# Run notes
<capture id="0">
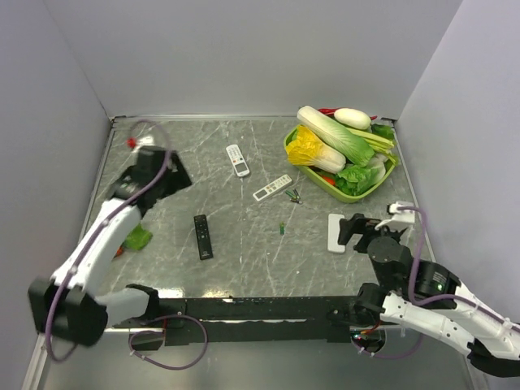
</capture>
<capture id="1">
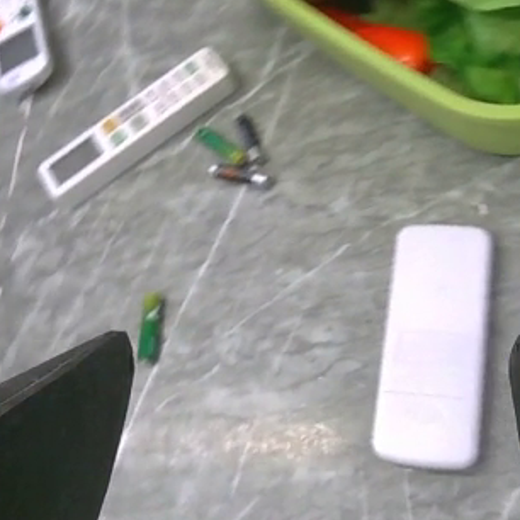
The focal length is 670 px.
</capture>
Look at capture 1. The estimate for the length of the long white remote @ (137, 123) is 15 centimetres.
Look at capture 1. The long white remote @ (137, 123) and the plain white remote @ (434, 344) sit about 26 centimetres from each other.
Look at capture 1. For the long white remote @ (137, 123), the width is 4 centimetres.
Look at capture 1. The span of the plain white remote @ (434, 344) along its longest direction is 13 centimetres.
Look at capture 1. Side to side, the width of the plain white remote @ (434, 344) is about 6 centimetres.
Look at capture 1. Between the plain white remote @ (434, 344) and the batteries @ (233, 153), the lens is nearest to the plain white remote.
